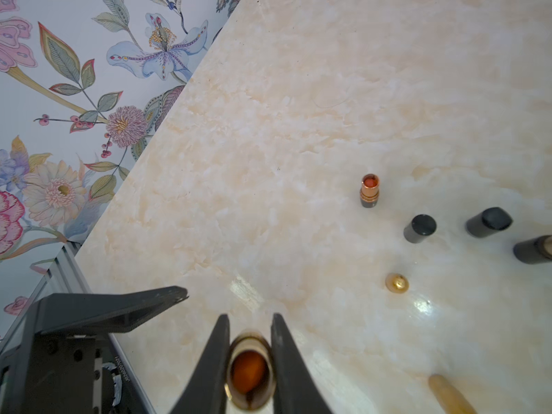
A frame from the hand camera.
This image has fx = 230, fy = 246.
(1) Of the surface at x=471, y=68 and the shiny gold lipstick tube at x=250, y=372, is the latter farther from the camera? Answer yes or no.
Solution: No
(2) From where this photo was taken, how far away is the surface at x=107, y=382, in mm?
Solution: Roughly 150 millimeters.
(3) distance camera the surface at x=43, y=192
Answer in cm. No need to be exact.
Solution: Approximately 40 centimeters.
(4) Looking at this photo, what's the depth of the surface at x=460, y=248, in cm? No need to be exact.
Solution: Somewhere near 27 centimeters.
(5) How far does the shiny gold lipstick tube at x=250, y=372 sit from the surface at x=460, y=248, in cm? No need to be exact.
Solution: It's about 27 centimeters.
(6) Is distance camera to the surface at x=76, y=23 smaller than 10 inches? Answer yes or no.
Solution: No
